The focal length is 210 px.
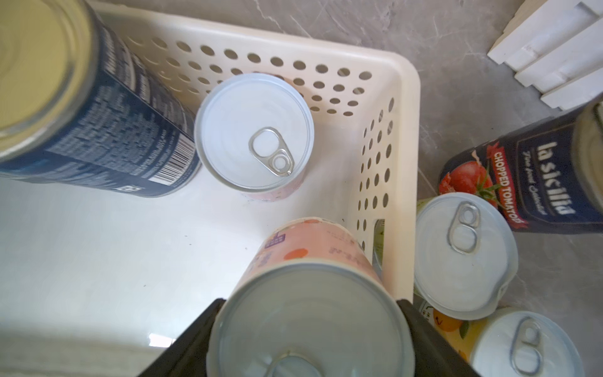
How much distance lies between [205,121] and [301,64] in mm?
73

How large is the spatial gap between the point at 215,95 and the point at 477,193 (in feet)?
0.657

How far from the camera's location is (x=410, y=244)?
4.56 inches

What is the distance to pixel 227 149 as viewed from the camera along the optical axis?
5.34 inches

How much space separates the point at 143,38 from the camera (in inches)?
5.44

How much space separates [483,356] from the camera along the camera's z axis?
0.131 meters

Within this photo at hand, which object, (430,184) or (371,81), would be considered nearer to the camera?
(371,81)

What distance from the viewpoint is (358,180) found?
0.185 m

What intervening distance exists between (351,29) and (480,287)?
0.800ft

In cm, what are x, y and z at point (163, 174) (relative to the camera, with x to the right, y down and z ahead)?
(-10.7, -1.1, 15.7)

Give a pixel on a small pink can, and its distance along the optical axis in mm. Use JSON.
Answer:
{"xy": [254, 130], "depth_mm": 138}

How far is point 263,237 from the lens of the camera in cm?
18.8

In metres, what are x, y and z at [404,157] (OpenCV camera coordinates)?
(0.056, -0.017, 0.123)

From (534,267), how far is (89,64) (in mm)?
350

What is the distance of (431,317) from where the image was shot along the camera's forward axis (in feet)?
0.535

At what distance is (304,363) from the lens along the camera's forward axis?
0.074 metres

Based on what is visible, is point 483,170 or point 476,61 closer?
point 483,170

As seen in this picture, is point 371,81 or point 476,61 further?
point 476,61

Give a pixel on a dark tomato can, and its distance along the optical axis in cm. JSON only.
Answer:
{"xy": [522, 182], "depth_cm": 13.0}
